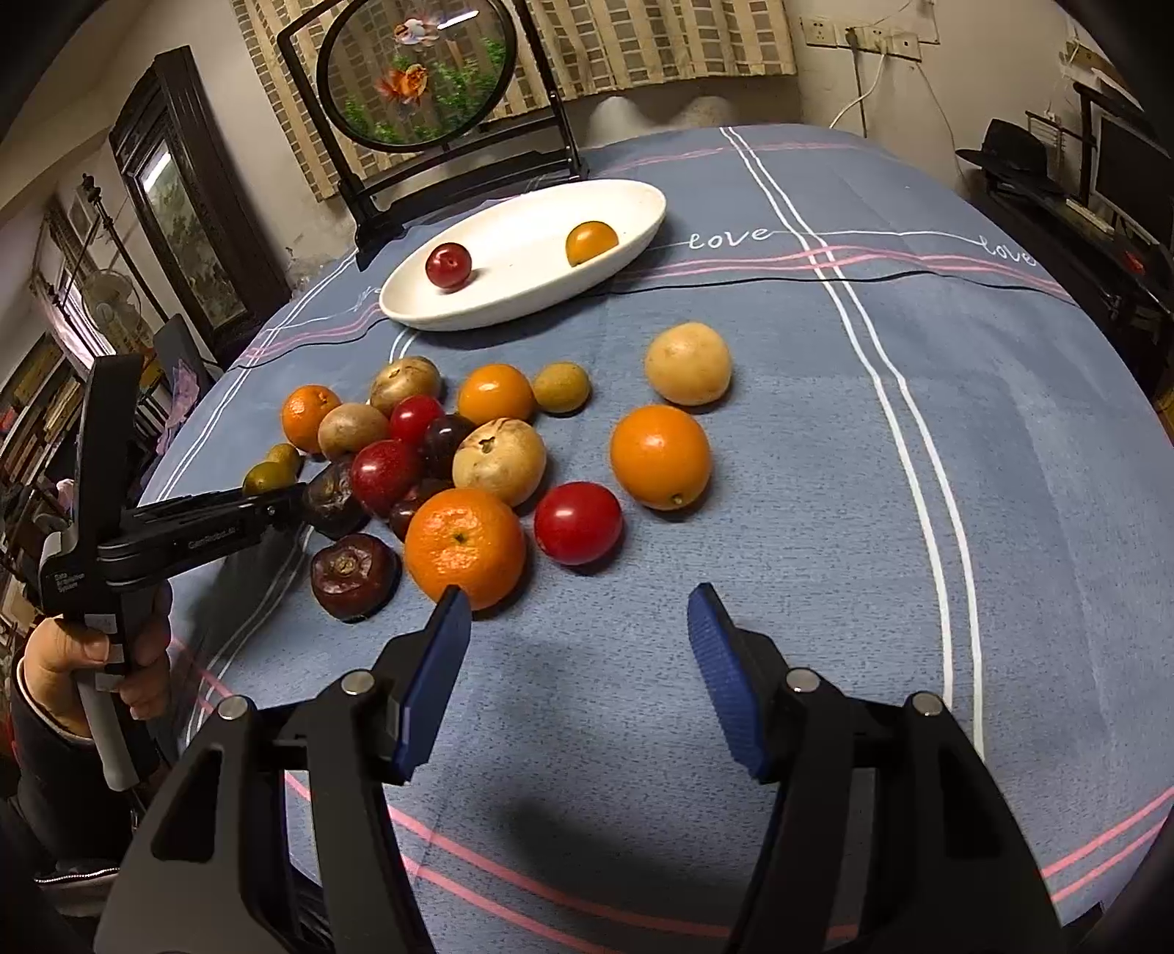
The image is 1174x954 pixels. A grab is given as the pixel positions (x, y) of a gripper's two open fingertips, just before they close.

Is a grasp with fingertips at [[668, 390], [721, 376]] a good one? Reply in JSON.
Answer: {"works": false, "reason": "too_narrow"}

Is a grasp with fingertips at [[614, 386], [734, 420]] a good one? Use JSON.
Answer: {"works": false, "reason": "slips"}

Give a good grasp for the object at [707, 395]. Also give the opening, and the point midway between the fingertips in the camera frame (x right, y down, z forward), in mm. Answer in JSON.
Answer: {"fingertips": [[637, 360], [751, 394]], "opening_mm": 61, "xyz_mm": [50, -48, 200]}

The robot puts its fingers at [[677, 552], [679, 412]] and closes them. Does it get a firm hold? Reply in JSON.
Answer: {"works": true}

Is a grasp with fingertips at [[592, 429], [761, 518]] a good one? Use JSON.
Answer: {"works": true}

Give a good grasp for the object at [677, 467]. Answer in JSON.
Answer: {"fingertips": [[573, 476], [762, 473]]}

